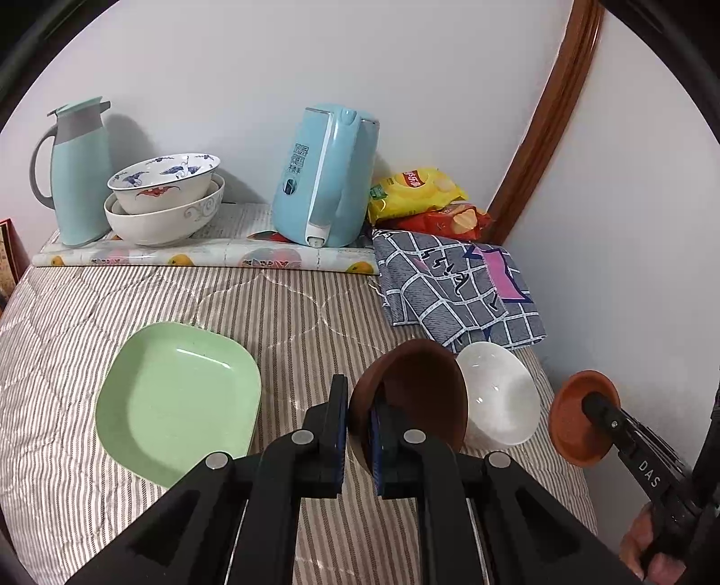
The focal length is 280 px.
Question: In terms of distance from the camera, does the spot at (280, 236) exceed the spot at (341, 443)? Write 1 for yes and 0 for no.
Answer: 1

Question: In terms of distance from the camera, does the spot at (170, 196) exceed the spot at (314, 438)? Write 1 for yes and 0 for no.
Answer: 1

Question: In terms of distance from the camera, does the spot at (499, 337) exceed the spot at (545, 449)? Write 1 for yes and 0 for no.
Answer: 1

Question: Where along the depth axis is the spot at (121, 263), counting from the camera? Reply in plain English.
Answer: It's 274 mm away.

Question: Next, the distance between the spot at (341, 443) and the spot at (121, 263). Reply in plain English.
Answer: Roughly 389 mm.

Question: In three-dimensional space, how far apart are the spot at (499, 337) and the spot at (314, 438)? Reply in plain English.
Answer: 369 mm

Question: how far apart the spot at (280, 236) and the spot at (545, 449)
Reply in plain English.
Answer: ~494 mm

